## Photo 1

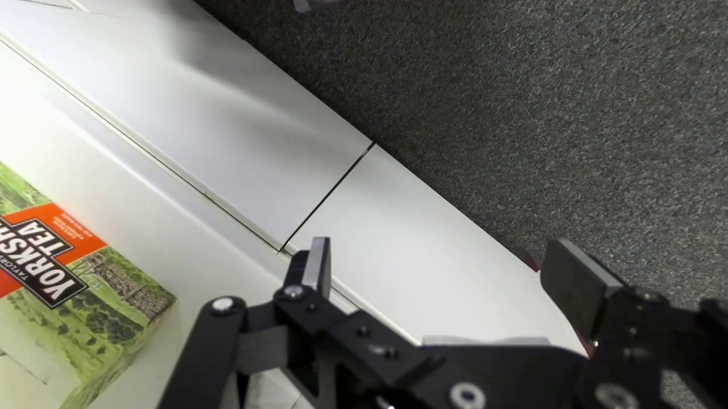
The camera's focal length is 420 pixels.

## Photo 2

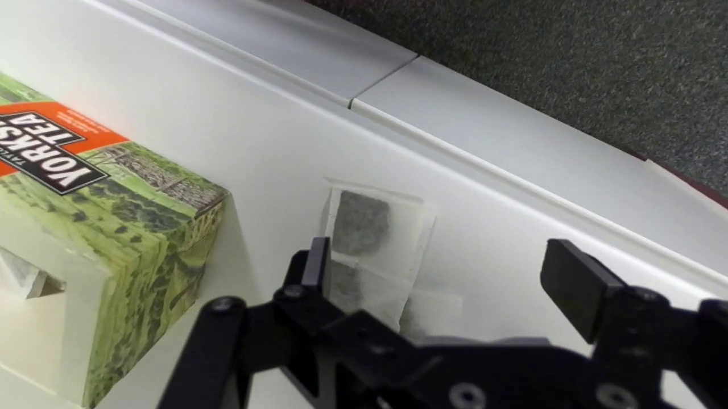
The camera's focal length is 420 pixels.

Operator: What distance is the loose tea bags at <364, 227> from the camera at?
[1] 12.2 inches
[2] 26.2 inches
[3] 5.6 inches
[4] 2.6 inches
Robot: 1
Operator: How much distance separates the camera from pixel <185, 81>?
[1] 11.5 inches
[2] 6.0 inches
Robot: 1
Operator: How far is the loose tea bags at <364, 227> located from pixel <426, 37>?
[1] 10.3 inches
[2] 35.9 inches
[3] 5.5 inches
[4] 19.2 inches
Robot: 2
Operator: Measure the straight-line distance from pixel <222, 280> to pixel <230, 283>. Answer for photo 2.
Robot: 0.3 inches
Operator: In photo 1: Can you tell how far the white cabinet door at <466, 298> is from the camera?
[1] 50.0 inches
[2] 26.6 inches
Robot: 2
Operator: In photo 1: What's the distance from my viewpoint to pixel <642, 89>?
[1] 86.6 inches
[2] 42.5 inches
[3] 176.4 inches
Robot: 2
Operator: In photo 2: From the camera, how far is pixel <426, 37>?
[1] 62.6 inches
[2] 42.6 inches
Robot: 2
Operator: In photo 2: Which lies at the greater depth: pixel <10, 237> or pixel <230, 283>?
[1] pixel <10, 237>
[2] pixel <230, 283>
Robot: 2
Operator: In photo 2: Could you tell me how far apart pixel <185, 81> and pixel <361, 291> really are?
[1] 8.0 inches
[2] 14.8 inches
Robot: 1
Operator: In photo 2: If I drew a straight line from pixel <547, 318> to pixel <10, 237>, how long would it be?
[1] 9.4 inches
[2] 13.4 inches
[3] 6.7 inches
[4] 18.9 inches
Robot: 2
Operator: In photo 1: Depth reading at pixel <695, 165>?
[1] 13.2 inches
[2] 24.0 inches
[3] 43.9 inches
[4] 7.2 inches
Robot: 3
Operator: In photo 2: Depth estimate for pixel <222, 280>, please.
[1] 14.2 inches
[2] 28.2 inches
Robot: 1
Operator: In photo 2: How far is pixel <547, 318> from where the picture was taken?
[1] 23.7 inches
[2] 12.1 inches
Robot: 2
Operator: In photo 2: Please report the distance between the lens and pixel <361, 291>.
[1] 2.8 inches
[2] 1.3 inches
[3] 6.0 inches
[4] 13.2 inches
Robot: 4
